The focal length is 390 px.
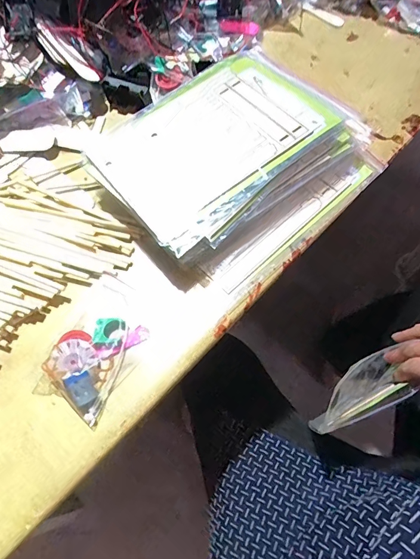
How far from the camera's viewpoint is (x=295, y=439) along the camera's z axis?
498mm

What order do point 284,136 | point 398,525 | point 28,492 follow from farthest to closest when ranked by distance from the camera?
point 284,136 → point 28,492 → point 398,525

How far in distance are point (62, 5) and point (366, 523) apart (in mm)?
621

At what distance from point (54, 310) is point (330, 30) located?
500mm

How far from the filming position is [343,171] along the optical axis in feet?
1.358

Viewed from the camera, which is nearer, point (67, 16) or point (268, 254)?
point (268, 254)

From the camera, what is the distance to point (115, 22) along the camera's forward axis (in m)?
0.466

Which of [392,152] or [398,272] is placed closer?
[392,152]

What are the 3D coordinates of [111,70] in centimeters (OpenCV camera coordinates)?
(-11.7, -24.8, 46.7)

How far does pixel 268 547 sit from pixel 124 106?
0.524m

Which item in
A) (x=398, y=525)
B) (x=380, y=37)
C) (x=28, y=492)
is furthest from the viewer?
(x=380, y=37)

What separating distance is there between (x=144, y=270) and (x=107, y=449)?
0.160 meters

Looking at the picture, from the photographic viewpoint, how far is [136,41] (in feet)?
1.559

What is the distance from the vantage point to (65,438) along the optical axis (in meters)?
0.320

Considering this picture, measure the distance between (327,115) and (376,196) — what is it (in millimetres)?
913

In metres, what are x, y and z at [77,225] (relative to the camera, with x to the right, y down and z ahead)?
(-0.133, -0.054, 0.396)

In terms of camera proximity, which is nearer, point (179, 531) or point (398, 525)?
point (398, 525)

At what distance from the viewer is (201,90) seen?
408 mm

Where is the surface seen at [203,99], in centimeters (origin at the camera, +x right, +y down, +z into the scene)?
(-0.6, -18.5, 40.3)

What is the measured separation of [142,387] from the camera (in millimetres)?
335

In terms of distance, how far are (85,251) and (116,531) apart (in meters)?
0.831

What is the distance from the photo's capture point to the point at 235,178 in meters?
0.361

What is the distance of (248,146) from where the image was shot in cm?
37.3
